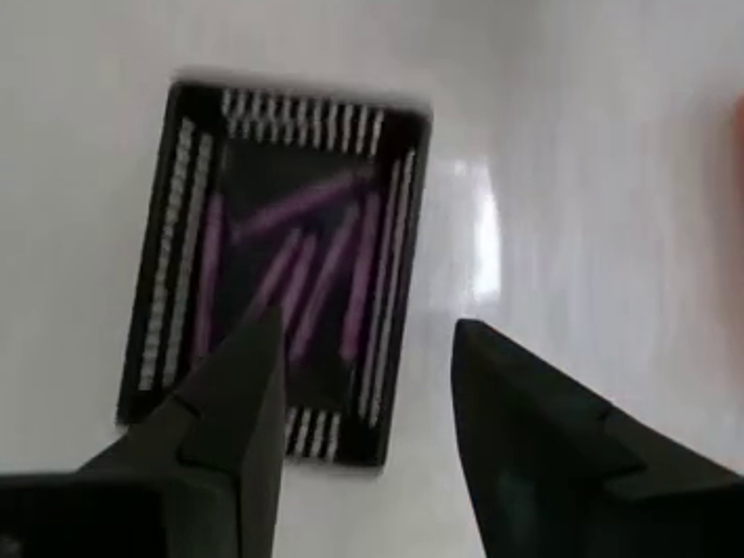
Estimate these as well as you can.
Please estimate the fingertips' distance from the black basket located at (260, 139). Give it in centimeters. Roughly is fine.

23

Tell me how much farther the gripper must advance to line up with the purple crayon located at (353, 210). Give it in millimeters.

214

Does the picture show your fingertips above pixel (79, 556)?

yep

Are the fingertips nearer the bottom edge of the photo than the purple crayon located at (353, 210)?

yep

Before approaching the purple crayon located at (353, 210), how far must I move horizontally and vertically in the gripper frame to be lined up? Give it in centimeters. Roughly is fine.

1 right / 5 down

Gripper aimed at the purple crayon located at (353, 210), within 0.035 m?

nope

